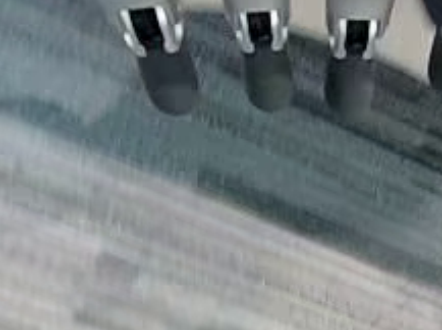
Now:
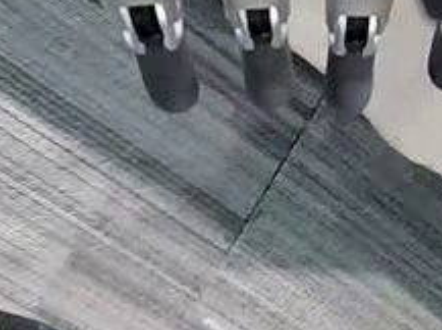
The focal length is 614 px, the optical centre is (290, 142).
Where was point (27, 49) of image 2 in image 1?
[351, 211]
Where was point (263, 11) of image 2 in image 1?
on the gripper
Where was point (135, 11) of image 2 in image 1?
on the gripper
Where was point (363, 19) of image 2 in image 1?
on the gripper
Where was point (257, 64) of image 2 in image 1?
on the gripper
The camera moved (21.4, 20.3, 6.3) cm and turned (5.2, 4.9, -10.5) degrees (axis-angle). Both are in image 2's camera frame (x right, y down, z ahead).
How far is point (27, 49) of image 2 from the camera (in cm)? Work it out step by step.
In image 1: (351, 211)
Lens distortion: small
Corrected for the turn = (351, 211) rotated by (-5.2, -4.9, 10.5) degrees = (280, 273)
Disparity in x = 280 - 27 = 253 px
Pixels from centre = 280 - 290 = -10 px
Depth = (focal length * move right - pixels from centre * move ahead) / disparity = (614 * 21.4 - (-10) * 6.3) / 253 = (13139.6 - (-63)) / 253 = 13202.6 / 253 = 52.2 cm
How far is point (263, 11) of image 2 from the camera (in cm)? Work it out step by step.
In image 1: it moves with the camera, so can't triangulate
Depth by eye ~ 15.5 cm
